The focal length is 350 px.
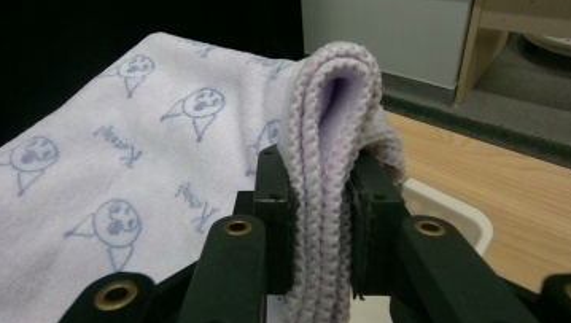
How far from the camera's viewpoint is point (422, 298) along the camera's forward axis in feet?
0.201

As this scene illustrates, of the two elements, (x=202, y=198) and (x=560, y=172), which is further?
(x=560, y=172)

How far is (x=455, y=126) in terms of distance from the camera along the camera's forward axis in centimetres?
129.6

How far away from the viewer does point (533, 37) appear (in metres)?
1.469

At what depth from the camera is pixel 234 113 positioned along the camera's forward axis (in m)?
0.132

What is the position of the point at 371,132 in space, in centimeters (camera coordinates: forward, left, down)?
(9.7, -2.4, -0.8)

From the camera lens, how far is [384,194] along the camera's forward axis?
80mm

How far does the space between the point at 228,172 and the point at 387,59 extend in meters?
1.423

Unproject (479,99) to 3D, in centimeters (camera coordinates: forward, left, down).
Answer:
(136.1, -76.8, -24.6)

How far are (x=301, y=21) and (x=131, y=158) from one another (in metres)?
1.472

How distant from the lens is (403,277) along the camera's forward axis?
0.245ft

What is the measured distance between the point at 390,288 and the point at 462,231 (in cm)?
18.0

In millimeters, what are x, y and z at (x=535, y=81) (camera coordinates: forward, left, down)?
(1394, -1015, -324)

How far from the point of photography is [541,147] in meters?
1.157

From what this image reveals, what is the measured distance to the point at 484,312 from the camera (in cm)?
5.0

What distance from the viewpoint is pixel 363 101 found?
0.090m

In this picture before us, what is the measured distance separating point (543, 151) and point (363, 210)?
4.462 feet

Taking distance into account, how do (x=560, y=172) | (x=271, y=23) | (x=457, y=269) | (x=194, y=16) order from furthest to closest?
(x=271, y=23) > (x=194, y=16) > (x=560, y=172) > (x=457, y=269)

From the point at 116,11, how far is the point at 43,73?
251 millimetres

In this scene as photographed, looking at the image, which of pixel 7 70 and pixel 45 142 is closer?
pixel 45 142

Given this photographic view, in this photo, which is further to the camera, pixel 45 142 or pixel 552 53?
pixel 552 53

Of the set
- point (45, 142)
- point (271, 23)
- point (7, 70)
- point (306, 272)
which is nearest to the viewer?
point (306, 272)

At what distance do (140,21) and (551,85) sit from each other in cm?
152.6
